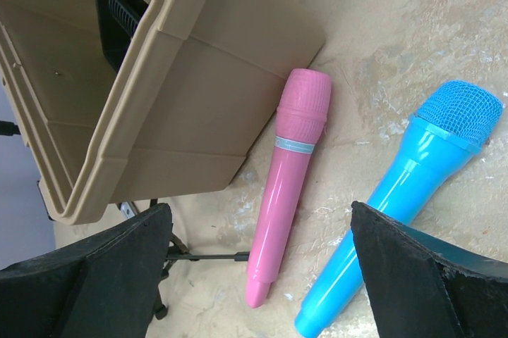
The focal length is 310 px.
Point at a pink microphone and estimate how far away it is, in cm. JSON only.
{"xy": [303, 108], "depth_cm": 25.8}
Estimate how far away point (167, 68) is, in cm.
17.9
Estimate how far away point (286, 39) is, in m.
0.242
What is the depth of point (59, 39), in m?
0.419
